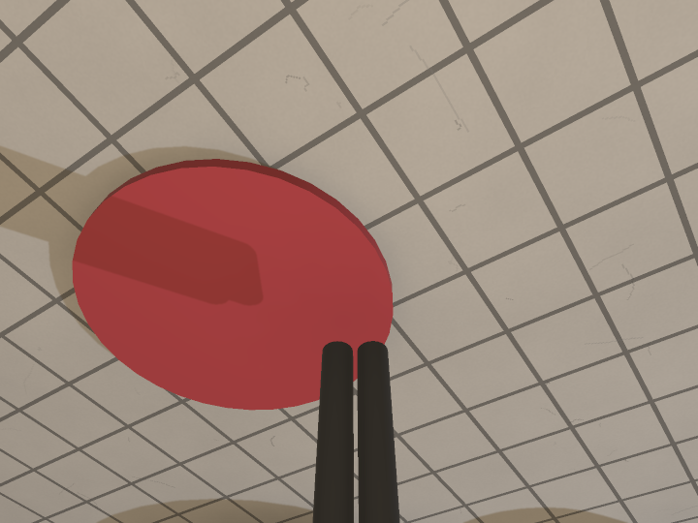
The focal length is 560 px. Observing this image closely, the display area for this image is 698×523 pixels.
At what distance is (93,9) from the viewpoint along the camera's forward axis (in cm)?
11.6

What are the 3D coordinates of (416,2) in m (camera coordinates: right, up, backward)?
(0.014, 0.052, -0.113)

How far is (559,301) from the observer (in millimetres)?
159

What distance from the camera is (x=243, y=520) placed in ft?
0.778

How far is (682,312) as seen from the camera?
0.159 m

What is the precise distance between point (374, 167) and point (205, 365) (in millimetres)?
85

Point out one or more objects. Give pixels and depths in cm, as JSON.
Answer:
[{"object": "coaster", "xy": [230, 282], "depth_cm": 15.3}]

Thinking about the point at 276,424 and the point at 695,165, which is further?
the point at 276,424

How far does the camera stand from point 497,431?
0.640 feet

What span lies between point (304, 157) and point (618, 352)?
11.2 cm

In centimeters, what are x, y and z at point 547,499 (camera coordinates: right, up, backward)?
(7.8, -9.3, -21.9)

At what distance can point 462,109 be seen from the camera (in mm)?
126

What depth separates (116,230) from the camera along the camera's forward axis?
144mm

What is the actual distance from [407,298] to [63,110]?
9.9 cm

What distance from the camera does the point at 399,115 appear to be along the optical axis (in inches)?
5.01

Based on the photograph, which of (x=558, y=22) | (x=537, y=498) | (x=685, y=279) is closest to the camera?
(x=558, y=22)

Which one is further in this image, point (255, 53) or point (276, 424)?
point (276, 424)

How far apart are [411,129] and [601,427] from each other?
0.130 m
